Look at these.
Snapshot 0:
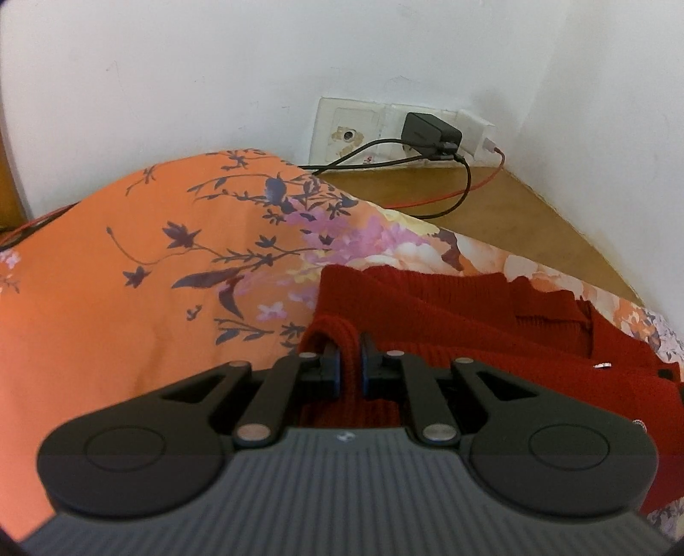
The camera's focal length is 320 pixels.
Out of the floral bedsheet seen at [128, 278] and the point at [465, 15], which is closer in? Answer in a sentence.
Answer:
I'd say the floral bedsheet seen at [128, 278].
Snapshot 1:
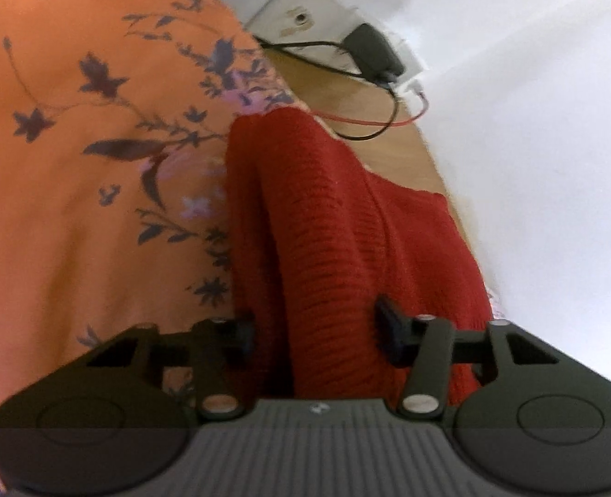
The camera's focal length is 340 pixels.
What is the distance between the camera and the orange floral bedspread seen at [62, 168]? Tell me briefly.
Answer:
Around 13.2 centimeters.
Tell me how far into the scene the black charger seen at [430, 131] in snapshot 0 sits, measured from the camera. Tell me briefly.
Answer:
About 33.7 centimeters from the camera.
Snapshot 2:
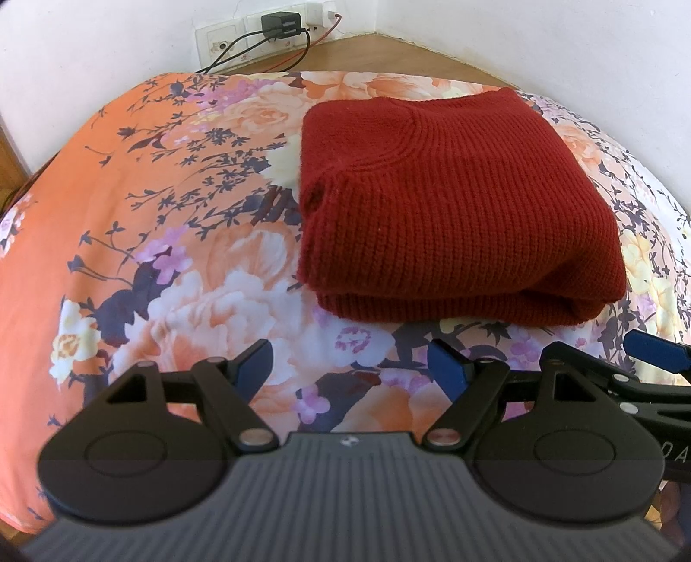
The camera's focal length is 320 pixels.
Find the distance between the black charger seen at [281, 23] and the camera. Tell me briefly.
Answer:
Looks like 38.8 centimeters.
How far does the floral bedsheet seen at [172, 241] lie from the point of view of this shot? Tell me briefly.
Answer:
Estimated at 23.0 centimeters.
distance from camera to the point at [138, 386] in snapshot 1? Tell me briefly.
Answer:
Looks like 6.5 centimeters.
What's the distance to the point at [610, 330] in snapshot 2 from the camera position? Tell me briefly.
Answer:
19.4 centimeters, roughly.
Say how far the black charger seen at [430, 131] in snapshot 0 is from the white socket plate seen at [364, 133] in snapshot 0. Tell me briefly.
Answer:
Best guess: 7.8 centimeters.
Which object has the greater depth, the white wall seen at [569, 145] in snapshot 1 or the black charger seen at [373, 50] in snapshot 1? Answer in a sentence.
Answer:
That would be the white wall.
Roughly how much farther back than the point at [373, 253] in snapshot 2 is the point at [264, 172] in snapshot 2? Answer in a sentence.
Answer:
It's 14.9 centimeters deeper.
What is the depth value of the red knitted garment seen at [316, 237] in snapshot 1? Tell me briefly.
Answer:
Somewhere near 12.6 centimeters.
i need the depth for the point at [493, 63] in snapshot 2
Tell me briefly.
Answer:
Depth: 47.1 centimeters.
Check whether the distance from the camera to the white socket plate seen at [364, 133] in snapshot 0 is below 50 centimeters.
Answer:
yes
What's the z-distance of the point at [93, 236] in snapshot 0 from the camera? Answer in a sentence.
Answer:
Its depth is about 19.7 centimeters.
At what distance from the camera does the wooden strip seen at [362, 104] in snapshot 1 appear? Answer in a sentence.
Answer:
That's 44.4 centimeters.
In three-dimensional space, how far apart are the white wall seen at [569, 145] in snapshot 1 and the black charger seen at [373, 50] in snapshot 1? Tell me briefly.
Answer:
Around 39.6 centimeters.
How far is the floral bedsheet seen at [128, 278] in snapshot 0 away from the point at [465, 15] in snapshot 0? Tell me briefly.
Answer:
~45.9 centimeters
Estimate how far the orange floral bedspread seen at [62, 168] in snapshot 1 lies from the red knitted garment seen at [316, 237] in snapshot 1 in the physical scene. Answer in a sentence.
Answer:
They're about 12.7 centimeters apart.
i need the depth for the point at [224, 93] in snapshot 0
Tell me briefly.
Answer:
Approximately 25.1 centimeters.
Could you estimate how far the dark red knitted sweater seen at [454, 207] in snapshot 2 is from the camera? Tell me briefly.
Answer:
Close to 14.3 centimeters.
